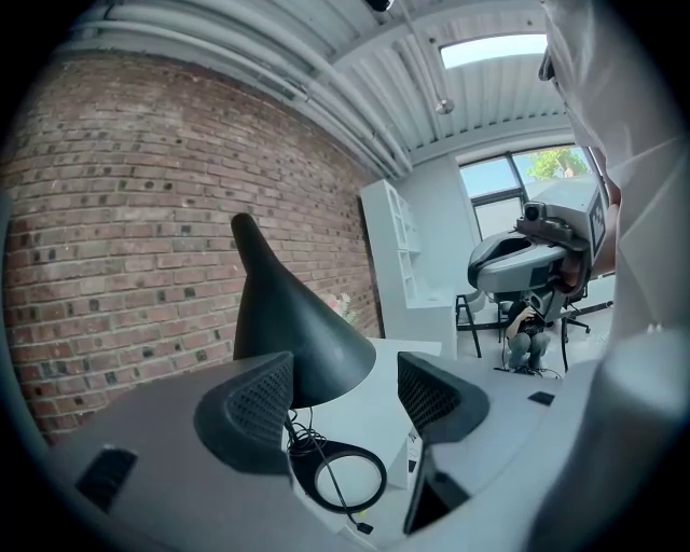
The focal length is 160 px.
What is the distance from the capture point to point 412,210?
2.246m

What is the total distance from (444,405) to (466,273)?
2563mm

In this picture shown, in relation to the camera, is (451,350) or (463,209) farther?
(463,209)

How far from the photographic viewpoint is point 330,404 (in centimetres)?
39.4

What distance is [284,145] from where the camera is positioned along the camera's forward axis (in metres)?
0.874

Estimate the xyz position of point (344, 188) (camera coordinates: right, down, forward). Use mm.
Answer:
(-14, -793, 1394)

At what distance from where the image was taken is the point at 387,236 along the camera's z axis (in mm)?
1381

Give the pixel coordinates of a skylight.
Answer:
(492, 51)

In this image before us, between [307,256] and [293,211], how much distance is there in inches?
10.83

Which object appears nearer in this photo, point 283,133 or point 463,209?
point 283,133

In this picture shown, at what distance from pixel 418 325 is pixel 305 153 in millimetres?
1636

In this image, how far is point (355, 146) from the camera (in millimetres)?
1602

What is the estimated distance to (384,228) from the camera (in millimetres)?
1387

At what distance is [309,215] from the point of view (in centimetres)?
100.1

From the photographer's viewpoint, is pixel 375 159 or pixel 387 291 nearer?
pixel 387 291

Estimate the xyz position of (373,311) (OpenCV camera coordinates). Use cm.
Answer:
(25.8, 34.3, 149.5)

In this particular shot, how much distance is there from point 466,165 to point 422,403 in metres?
3.313

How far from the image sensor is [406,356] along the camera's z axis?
82 millimetres
